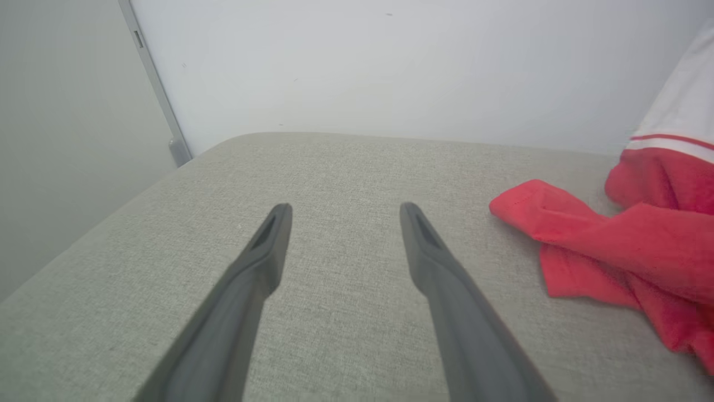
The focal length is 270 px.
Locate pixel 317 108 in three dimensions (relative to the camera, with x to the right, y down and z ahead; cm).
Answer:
(-8.9, -20.1, 65.3)

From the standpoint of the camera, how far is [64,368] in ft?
0.560

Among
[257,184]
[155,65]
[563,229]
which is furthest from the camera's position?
[155,65]

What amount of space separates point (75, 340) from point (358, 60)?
0.580 meters

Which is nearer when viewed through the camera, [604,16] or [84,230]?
[604,16]

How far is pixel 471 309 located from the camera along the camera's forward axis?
0.061 metres

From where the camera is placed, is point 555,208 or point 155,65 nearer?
point 555,208

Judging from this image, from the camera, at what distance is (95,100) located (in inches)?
22.94

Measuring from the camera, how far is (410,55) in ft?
1.748

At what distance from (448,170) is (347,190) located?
0.127 meters

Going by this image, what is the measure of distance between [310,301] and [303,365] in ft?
0.137

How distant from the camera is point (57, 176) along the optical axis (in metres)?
0.525

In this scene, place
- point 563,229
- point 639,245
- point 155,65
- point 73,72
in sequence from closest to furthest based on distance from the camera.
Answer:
1. point 639,245
2. point 563,229
3. point 73,72
4. point 155,65

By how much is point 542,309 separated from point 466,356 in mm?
165

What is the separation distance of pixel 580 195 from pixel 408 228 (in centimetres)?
27.8

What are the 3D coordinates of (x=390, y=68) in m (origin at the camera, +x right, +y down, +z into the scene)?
(0.074, -0.253, 0.557)

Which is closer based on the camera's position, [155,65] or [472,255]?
[472,255]

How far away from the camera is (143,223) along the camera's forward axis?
11.49 inches

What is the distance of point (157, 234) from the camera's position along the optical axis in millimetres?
272

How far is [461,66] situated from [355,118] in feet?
0.809

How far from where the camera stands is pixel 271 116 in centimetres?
70.4

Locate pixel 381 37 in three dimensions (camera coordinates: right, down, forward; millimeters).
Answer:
(53, -303, 529)

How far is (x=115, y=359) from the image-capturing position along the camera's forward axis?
6.84 inches
